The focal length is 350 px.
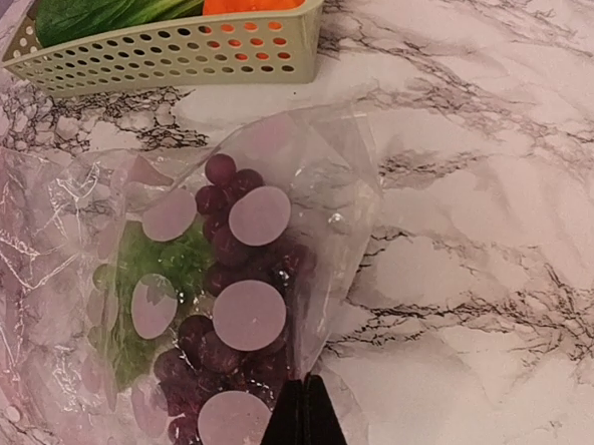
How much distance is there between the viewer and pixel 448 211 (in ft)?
0.693

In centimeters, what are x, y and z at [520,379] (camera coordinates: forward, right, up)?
(18.0, 14.8, -10.4)

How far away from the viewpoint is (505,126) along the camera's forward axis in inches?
8.55

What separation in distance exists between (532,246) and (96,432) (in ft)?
1.157

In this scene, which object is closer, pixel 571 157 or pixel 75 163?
pixel 571 157

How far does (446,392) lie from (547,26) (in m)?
0.328

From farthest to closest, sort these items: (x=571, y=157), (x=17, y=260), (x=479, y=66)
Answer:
(x=17, y=260) > (x=479, y=66) > (x=571, y=157)

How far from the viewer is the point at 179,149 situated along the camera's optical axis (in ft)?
0.815

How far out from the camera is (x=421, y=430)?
0.600 feet

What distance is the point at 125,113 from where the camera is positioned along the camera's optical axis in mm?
266

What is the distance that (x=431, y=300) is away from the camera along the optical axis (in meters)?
0.201

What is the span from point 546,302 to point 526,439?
0.320 ft

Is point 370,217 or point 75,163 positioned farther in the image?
point 75,163

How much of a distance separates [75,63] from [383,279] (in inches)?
11.20

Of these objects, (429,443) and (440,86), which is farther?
(440,86)

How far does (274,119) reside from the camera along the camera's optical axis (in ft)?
0.781

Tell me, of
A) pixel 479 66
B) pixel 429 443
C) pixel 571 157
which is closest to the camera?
pixel 429 443

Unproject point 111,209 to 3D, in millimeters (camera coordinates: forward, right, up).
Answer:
(246, -146, 10)

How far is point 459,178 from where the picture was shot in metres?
0.214

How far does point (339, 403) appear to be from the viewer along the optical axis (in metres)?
0.195

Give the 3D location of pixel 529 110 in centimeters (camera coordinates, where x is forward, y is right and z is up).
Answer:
(21.7, 18.1, 8.6)

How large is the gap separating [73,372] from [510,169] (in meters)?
0.367

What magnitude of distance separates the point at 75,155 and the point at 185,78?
0.413 feet
